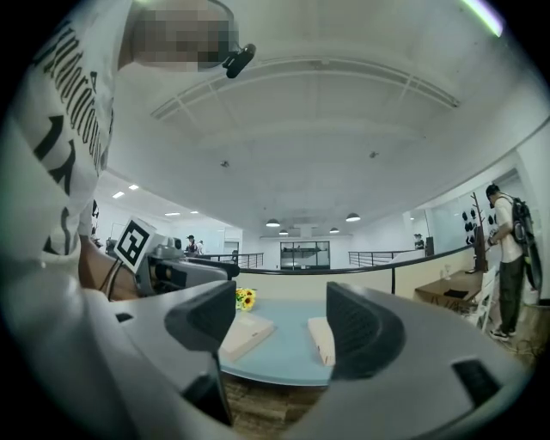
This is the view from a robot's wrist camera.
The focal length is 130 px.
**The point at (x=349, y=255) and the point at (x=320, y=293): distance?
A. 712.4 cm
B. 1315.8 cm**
A

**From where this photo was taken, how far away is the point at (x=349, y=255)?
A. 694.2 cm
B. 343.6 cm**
A

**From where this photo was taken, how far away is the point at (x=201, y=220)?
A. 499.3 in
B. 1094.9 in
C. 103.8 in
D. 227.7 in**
D

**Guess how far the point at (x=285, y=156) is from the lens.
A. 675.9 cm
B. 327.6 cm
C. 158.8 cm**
B

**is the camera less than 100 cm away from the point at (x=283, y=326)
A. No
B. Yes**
B

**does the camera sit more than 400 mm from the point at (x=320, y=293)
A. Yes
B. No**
A

